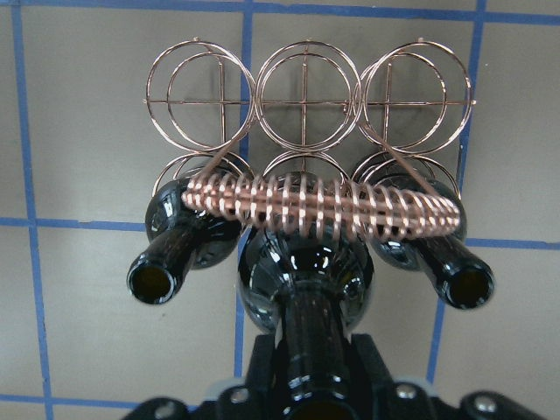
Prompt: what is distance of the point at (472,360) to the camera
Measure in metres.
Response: 0.494

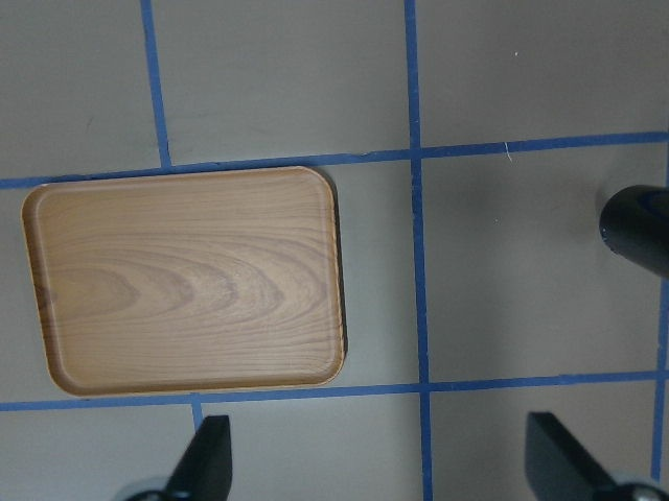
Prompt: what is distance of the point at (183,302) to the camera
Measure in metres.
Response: 0.496

